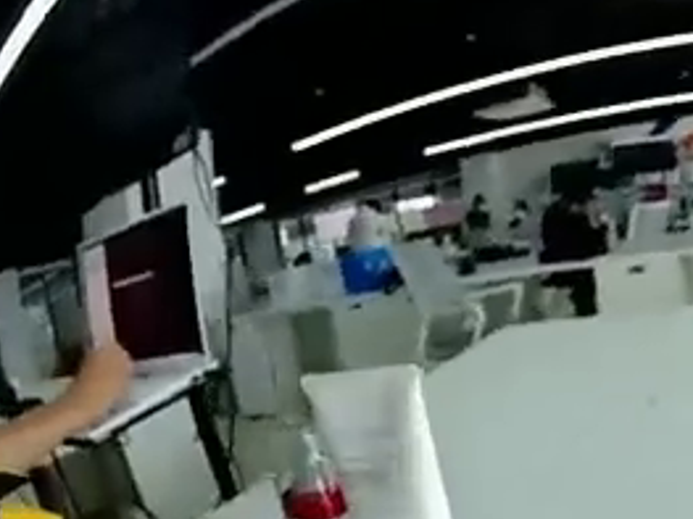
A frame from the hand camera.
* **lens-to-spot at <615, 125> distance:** 4.6 m
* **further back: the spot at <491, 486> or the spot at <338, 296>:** The spot at <338, 296>
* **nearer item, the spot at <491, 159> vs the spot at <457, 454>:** The spot at <457, 454>
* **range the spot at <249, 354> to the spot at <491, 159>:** 2.8 m
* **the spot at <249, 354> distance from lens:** 3.6 m
